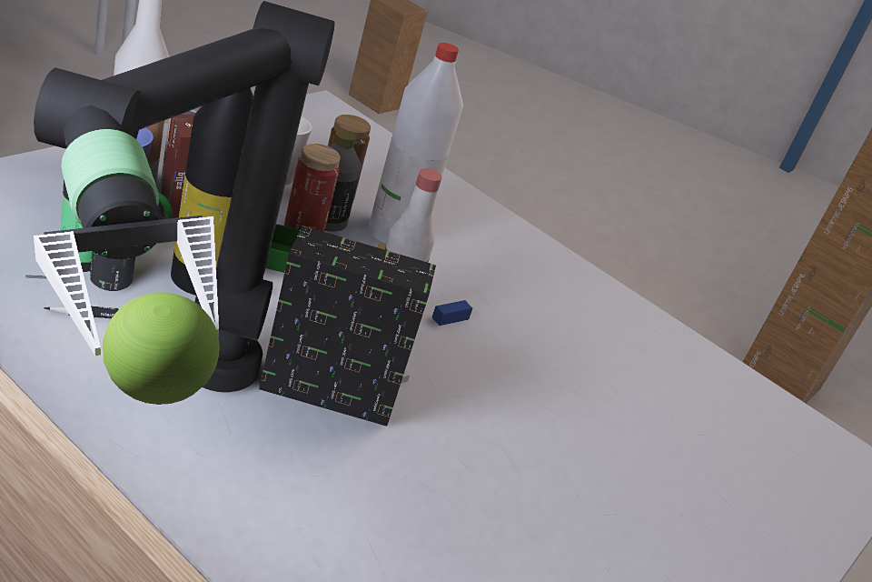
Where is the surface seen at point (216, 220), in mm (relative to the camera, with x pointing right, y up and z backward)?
(-273, 88, -1285)

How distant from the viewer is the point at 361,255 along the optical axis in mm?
1157

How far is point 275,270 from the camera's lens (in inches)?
56.72

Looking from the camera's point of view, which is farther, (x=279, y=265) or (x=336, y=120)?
(x=336, y=120)

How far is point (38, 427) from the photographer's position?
2.729 ft

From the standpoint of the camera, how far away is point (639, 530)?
3.964 feet

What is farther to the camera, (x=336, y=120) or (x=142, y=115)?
(x=336, y=120)

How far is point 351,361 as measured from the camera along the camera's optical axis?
119.2 cm

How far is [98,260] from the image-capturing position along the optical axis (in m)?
1.282

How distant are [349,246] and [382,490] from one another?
0.904 ft

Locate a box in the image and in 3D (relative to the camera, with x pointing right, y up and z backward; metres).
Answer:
(345, 325), at (-0.102, -0.039, -1.166)

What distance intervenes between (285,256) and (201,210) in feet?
0.586

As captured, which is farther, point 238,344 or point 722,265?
point 722,265

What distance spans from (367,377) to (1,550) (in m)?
0.434

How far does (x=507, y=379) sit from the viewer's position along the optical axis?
1377 millimetres

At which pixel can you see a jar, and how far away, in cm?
(312, 187), 144.4 cm

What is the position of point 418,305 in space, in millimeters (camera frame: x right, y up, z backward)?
(-20, -16, -1139)

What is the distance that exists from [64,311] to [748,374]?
970 millimetres

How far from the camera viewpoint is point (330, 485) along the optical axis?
113.7 cm
